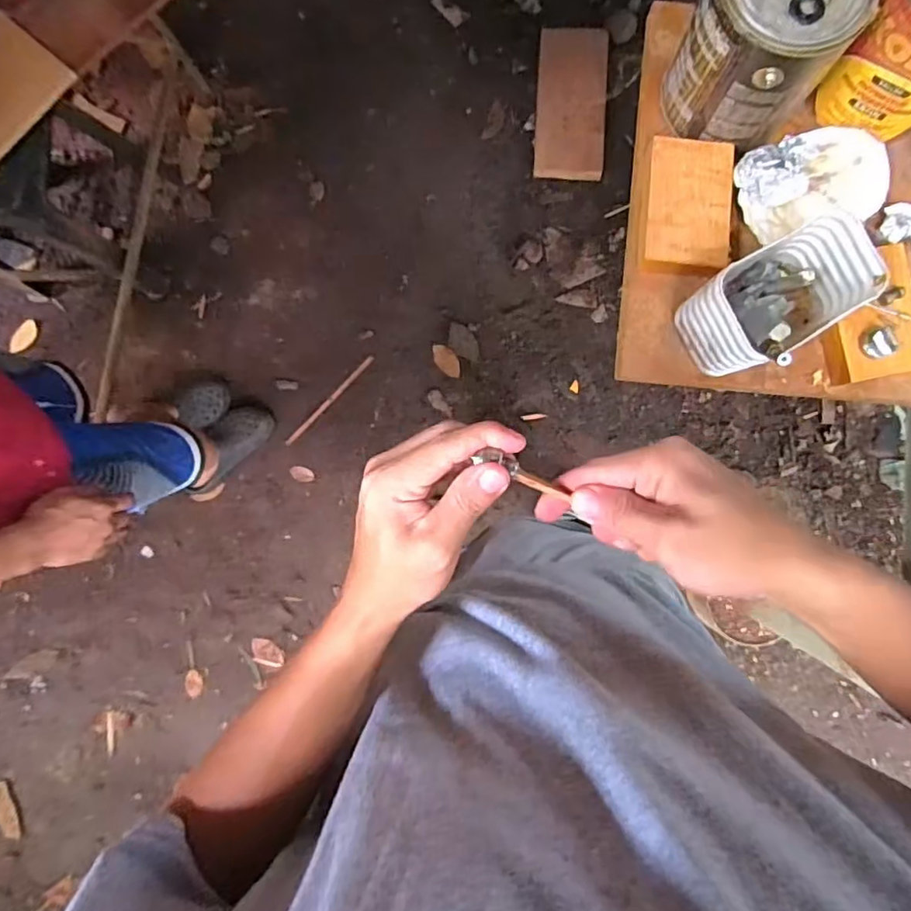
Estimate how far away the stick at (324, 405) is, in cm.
147.1
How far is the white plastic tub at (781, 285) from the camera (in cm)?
65.0
